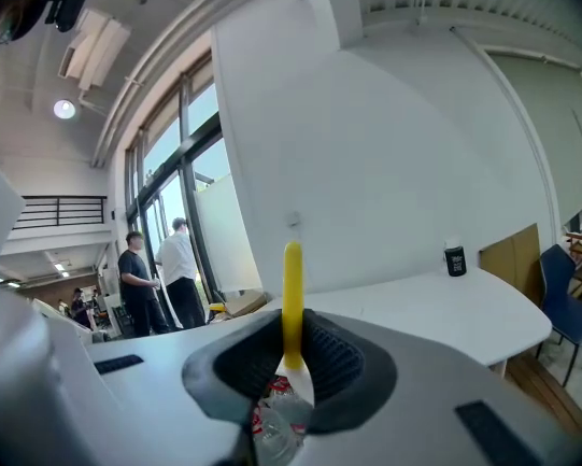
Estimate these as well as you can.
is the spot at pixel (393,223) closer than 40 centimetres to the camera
no

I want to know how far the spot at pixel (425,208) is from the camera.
72 centimetres

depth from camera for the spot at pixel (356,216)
88 centimetres

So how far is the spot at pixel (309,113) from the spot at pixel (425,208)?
92 centimetres

